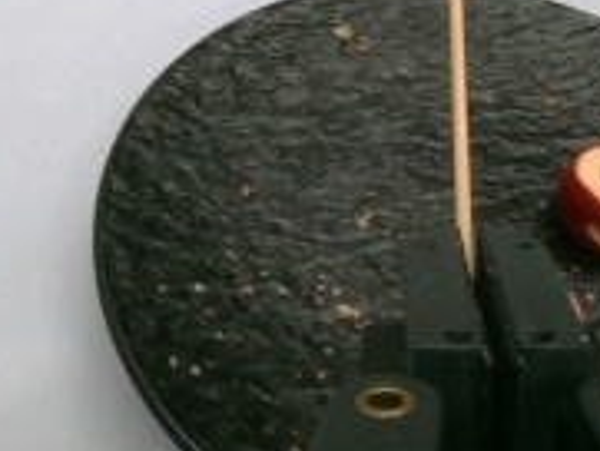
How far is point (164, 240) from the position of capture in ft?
0.614

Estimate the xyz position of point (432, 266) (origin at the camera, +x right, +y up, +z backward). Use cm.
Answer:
(1.8, -0.6, -9.5)

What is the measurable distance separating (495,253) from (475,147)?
0.459 feet

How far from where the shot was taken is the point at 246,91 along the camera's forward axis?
22.7 cm

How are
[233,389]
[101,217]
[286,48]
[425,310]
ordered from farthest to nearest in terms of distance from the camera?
[286,48], [101,217], [233,389], [425,310]

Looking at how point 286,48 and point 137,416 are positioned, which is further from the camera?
point 286,48

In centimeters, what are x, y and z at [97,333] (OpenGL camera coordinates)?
(-5.1, -2.8, -19.3)

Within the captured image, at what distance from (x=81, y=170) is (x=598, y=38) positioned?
0.181 m

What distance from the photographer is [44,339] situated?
0.192 m

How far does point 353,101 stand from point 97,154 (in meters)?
0.081

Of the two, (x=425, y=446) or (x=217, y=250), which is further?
(x=217, y=250)

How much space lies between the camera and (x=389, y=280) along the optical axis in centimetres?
19.4

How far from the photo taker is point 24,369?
7.34 inches

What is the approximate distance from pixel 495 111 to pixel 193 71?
9.8 cm

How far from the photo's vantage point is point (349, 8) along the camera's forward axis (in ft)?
0.826

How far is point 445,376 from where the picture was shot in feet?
0.252

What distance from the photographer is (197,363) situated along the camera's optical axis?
0.545ft

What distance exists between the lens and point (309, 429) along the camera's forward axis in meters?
0.161

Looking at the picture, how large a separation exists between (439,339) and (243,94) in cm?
16.0

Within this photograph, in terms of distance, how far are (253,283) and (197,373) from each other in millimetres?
31

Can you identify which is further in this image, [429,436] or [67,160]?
[67,160]

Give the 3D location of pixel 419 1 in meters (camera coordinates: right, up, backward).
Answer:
(0.043, 0.080, -0.256)

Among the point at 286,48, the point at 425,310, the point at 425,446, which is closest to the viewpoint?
the point at 425,446
